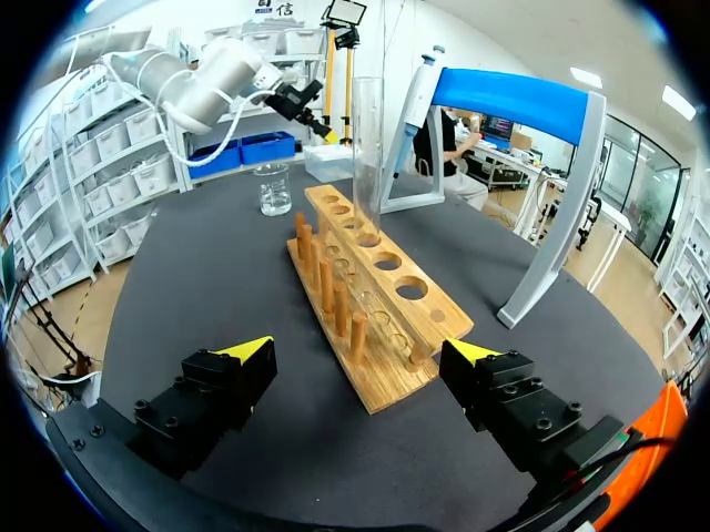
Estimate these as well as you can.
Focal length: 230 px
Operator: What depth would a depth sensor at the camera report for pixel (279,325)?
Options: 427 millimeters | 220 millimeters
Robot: 220 millimeters
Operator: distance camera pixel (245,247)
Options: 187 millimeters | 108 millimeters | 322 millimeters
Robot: 322 millimeters
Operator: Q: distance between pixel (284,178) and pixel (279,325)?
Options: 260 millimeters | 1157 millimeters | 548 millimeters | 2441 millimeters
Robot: 260 millimeters
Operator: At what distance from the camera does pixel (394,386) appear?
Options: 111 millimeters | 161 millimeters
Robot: 161 millimeters
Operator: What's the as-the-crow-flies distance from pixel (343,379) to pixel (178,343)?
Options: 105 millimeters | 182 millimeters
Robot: 182 millimeters
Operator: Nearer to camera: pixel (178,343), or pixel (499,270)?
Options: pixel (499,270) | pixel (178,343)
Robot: pixel (178,343)
